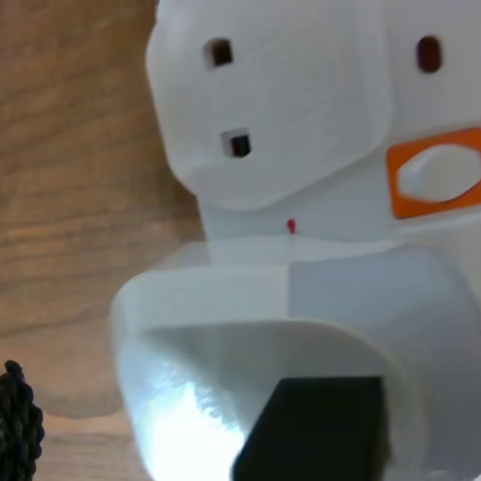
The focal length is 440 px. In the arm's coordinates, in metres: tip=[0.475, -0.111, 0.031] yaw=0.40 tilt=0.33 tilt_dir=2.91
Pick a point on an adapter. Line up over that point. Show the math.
Adapter: pixel (293, 334)
Spot straight below the gripper: (234, 397)
Error right in the picture ≈ 0.014 m
Error up in the picture ≈ 0.026 m
Picture right, in the arm's axes = (cos(yaw), sin(yaw)) = (cos(0.40), sin(0.40)) = (0.921, 0.389)
Picture up, in the arm's axes = (-sin(yaw), cos(yaw)) = (-0.389, 0.921)
Move = error right × picture right + error up × picture up = 0.014 × (0.921, 0.389) + 0.026 × (-0.389, 0.921) = (0.003, 0.029) m
Target = tip + move = (0.475, -0.111) + (0.003, 0.029) = (0.478, -0.082) m
Distance to move = √(0.003² + 0.029²) = 0.029 m
Lined up to begin with (within 0.02 m)? 0.029 ≥ 0.02, so no
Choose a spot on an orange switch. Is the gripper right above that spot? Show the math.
Orange switch: pixel (440, 171)
Spot straight below the gripper: (234, 397)
Error right in the picture ≈ 0.038 m
Error up in the picture ≈ 0.049 m
Picture right, in the arm's axes = (cos(yaw), sin(yaw)) = (cos(0.40), sin(0.40)) = (0.921, 0.389)
Picture up, in the arm's axes = (-sin(yaw), cos(yaw)) = (-0.389, 0.921)
Move = error right × picture right + error up × picture up = 0.038 × (0.921, 0.389) + 0.049 × (-0.389, 0.921) = (0.016, 0.060) m
Target = tip + move = (0.475, -0.111) + (0.016, 0.060) = (0.491, -0.051) m
Distance to move = √(0.016² + 0.060²) = 0.062 m
Lined up (within 0.02 m)? 0.062 ≥ 0.02, so no
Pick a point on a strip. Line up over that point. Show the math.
Strip: pixel (453, 80)
Spot straight below the gripper: (234, 397)
Error right in the picture ≈ 0.039 m
Error up in the picture ≈ 0.066 m
Picture right, in the arm's axes = (cos(yaw), sin(yaw)) = (cos(0.40), sin(0.40)) = (0.921, 0.389)
Picture up, in the arm's axes = (-sin(yaw), cos(yaw)) = (-0.389, 0.921)
Move = error right × picture right + error up × picture up = 0.039 × (0.921, 0.389) + 0.066 × (-0.389, 0.921) = (0.010, 0.076) m
Target = tip + move = (0.475, -0.111) + (0.010, 0.076) = (0.485, -0.035) m
Distance to move = √(0.010² + 0.076²) = 0.077 m
Lined up to begin with (within 0.02 m)? 0.077 ≥ 0.02, so no
